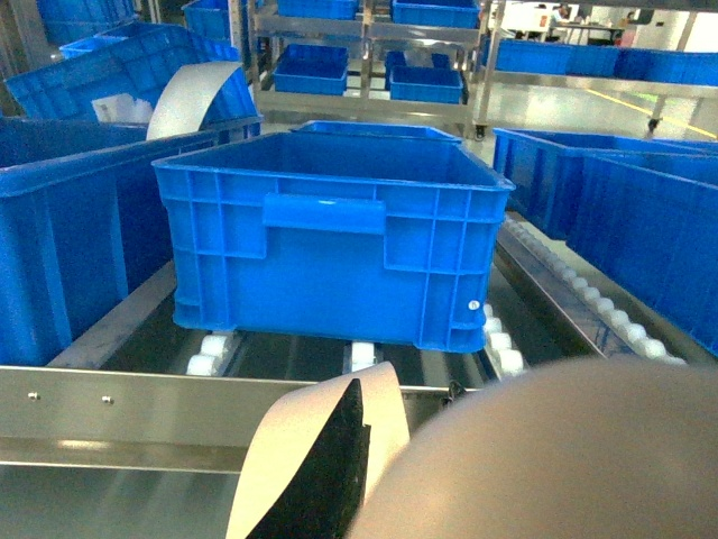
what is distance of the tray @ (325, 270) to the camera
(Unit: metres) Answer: 0.403 metres.
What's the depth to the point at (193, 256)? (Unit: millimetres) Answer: 415 millimetres.
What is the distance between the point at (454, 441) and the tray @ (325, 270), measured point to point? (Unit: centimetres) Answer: 34.8 centimetres.
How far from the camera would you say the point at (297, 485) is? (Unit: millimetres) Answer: 76 millimetres.
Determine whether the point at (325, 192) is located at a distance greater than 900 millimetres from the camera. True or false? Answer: False.
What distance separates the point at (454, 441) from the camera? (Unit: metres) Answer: 0.061 metres.
